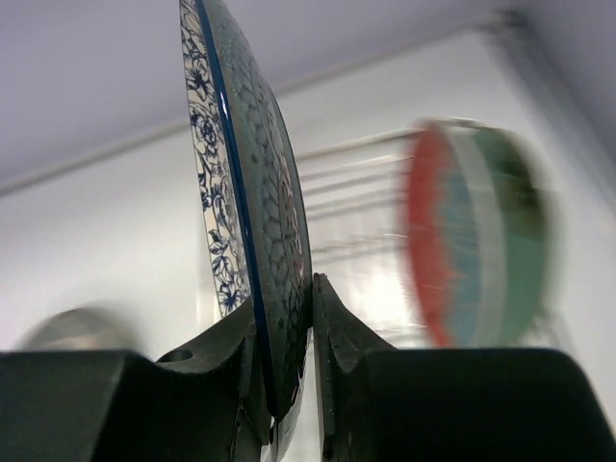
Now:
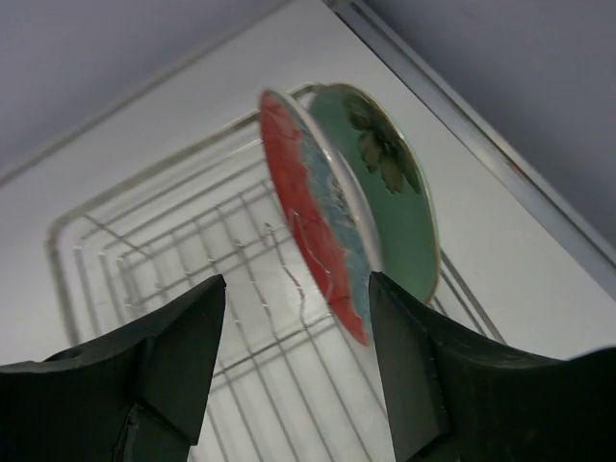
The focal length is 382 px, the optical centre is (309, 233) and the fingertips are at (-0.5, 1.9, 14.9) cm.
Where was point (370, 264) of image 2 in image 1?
[482, 291]
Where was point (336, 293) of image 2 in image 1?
[435, 308]
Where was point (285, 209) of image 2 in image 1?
[410, 222]
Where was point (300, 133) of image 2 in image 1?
[449, 165]
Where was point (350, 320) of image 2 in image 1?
[438, 336]
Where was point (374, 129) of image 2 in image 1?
[522, 178]
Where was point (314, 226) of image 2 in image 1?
[430, 244]
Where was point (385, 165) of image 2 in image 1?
[521, 210]
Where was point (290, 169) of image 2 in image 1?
[422, 191]
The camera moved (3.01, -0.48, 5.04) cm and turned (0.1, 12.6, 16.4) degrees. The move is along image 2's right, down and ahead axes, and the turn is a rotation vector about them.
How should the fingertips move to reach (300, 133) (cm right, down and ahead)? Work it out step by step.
Same point in image 1: (449, 165)
Lens distortion: small
Without the rotation = (449, 165) rotated by (-0.1, -12.6, -16.4) degrees = (337, 145)
Parallax in x = 337 - 300 = 37 px
Pixels from centre = 337 - 309 = 28 px
Depth = (focal length * move right - pixels from centre * move ahead) / parallax = (382 * 3.01 - 28 * 5.04) / 37 = (1149.82 - 141.12) / 37 = 1008.7 / 37 = 27.3 cm
Right of the camera = (x - centre x) * depth / focal length = (300 - 309) * 27.3 / 382 = -0.6 cm
Down from the camera = (y - centre y) * depth / focal length = (133 - 233) * 27.3 / 382 = -7.1 cm
Offset = (right, down, depth) - fingertips = (-0.6, -7.1, 27.3) - (-0.5, 1.9, 14.9) = (-0.1, -9.0, 12.4) cm
Between the fingers? no
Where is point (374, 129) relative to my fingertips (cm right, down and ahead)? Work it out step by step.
Same point in image 1: (522, 178)
Lens distortion: small, but there's too little parallax to triangulate reliably
Depth by eye ~ 27.0 cm
Right of the camera = (x - centre x) * depth / focal length = (374 - 309) * 27.0 / 382 = 4.6 cm
Down from the camera = (y - centre y) * depth / focal length = (129 - 233) * 27.0 / 382 = -7.4 cm
Offset = (right, down, depth) - fingertips = (4.6, -7.4, 27.0) - (-0.5, 1.9, 14.9) = (5.1, -9.3, 12.1) cm
Between the fingers? no
